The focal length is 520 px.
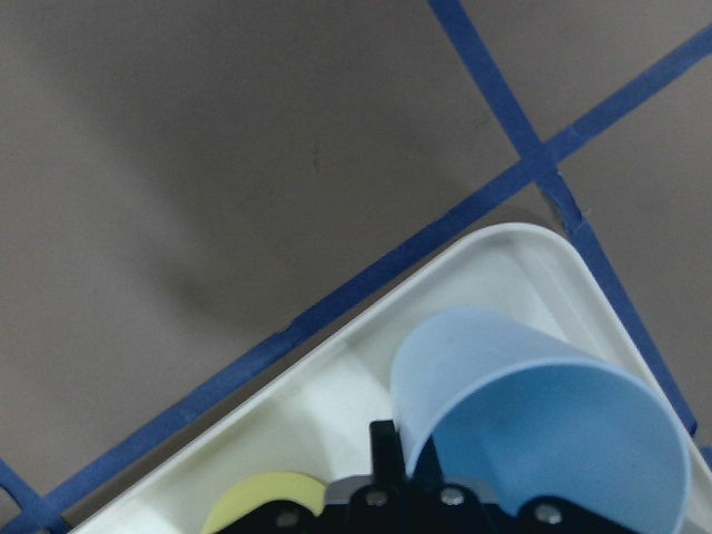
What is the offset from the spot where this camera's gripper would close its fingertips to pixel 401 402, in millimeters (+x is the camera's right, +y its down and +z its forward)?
(1, -16, 2)

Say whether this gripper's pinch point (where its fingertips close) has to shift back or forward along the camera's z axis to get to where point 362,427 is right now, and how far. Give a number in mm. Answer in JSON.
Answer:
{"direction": "forward", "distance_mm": 51}

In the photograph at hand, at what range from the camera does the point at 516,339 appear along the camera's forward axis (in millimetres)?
148

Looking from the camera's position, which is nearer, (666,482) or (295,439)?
(666,482)

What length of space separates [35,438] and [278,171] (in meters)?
0.14

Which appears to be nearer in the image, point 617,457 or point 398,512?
point 398,512

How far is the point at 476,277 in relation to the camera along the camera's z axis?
0.20 meters

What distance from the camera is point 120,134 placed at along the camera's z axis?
0.18 m

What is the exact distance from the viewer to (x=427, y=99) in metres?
0.19

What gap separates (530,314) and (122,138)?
0.547 feet

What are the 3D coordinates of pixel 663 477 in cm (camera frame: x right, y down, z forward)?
(8.1, 5.5, 13.6)

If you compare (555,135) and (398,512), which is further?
(555,135)

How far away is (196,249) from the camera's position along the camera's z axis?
7.44 inches

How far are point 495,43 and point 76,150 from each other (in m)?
0.15

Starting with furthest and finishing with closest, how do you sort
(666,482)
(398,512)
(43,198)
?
(43,198), (666,482), (398,512)

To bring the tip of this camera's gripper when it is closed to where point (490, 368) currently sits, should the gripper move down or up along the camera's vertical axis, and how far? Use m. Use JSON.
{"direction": "up", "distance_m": 0.032}

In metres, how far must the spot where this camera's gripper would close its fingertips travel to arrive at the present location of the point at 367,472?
0.06

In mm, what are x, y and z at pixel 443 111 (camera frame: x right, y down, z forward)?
(31, -58, 190)

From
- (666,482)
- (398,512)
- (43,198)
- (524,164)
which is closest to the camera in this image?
(398,512)

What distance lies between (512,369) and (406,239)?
8.4 cm

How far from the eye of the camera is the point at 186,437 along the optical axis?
204mm

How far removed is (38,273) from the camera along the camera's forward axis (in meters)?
0.18

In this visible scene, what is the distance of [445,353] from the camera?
0.16 m

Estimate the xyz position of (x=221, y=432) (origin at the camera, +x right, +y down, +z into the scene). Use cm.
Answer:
(-5.4, 6.4, 20.4)

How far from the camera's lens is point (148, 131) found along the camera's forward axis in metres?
0.18

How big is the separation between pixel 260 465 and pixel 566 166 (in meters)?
0.17

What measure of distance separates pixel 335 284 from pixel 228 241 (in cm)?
4.3
